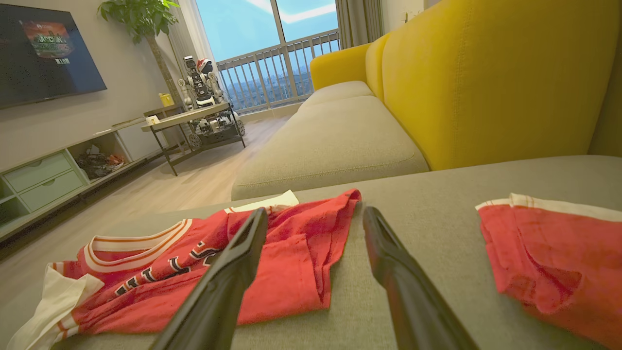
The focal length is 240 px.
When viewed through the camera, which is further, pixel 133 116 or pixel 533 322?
pixel 133 116

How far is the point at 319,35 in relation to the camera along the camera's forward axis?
3058 mm

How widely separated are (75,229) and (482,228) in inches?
86.29

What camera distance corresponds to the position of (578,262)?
0.162m

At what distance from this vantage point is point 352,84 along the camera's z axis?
2.075 metres

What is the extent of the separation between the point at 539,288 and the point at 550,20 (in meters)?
0.436

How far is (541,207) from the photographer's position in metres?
0.229

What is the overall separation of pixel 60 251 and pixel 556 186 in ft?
6.777

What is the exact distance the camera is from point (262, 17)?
312.6 centimetres

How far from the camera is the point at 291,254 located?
255mm

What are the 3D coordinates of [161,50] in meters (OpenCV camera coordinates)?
(-1.810, -1.487, 2.841)

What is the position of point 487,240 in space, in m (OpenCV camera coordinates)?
(0.173, 0.065, 0.235)

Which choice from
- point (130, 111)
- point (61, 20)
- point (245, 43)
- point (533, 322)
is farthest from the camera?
point (245, 43)

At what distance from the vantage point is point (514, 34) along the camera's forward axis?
14.88 inches

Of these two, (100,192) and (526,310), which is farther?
(100,192)

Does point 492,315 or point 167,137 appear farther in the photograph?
point 167,137

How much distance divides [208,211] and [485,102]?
0.560 meters

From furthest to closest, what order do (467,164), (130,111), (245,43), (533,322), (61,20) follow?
(245,43) > (130,111) > (61,20) > (467,164) > (533,322)

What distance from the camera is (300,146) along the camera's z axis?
811 mm

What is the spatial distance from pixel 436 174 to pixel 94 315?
0.488m

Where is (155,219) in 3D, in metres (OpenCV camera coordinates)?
(-0.332, 0.097, 0.506)

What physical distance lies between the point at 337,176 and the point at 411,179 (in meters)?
0.260

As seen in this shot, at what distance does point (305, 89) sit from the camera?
3.403m
